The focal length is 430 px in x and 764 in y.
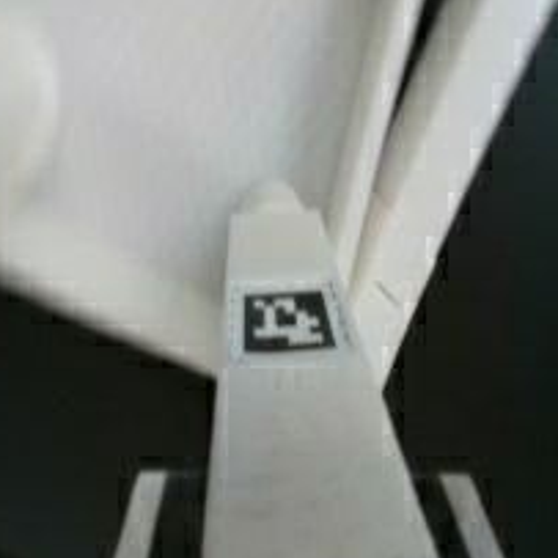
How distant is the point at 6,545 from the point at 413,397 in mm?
195

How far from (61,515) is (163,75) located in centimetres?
12.6

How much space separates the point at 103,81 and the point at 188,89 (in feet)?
0.107

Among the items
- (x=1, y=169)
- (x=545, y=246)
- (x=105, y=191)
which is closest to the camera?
(x=1, y=169)

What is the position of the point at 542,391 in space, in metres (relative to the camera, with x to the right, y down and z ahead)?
(0.128, 0.031, 0.213)

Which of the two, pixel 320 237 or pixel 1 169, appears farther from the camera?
pixel 1 169

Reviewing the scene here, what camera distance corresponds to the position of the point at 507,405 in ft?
0.695

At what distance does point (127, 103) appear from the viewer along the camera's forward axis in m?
0.171

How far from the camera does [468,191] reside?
190 millimetres

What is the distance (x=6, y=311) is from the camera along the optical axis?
184mm

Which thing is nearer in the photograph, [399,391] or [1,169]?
[1,169]

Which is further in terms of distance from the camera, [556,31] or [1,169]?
[556,31]

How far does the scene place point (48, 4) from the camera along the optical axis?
6.38 inches

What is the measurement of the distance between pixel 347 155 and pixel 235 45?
51mm

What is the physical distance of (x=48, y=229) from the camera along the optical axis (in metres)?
0.172

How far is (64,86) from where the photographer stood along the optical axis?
0.168 metres

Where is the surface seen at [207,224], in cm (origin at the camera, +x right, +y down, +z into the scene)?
(-3.0, -1.3, 18.3)

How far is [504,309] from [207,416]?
141mm

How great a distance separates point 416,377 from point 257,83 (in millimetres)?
106

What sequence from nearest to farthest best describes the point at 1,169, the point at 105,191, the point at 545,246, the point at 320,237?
the point at 320,237, the point at 1,169, the point at 105,191, the point at 545,246

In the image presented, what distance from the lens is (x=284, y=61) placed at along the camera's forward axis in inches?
6.80

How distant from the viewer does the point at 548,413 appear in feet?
0.705

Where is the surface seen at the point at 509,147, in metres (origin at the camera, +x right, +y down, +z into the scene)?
(0.100, -0.032, 0.189)
